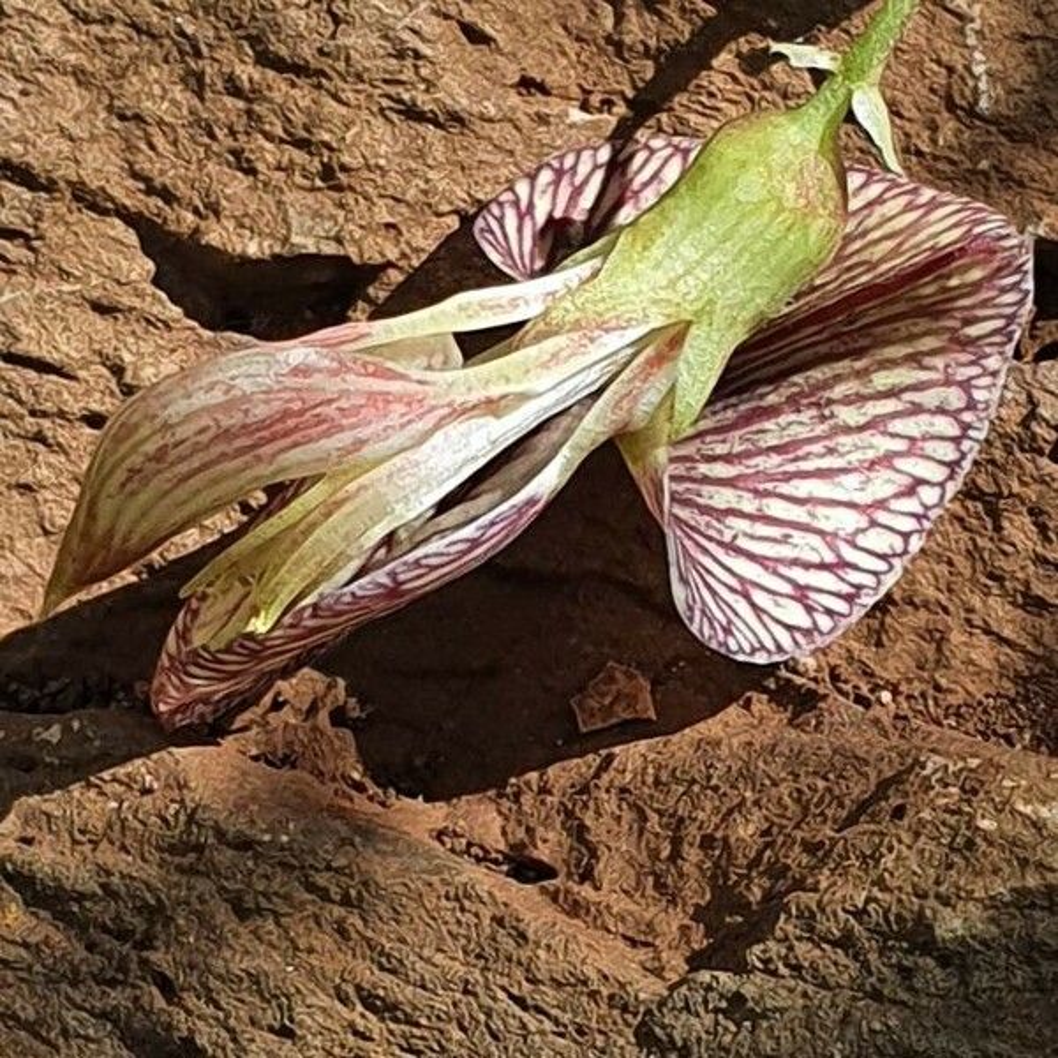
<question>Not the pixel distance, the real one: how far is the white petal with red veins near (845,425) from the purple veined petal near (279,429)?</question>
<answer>0.9 inches</answer>
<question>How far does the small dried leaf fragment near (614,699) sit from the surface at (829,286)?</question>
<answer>0.7 inches</answer>
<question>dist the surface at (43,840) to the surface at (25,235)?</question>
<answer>1.0 inches</answer>
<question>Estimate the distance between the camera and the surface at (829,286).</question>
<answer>4.9 inches</answer>
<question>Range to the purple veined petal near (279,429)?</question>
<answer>4.5 inches</answer>
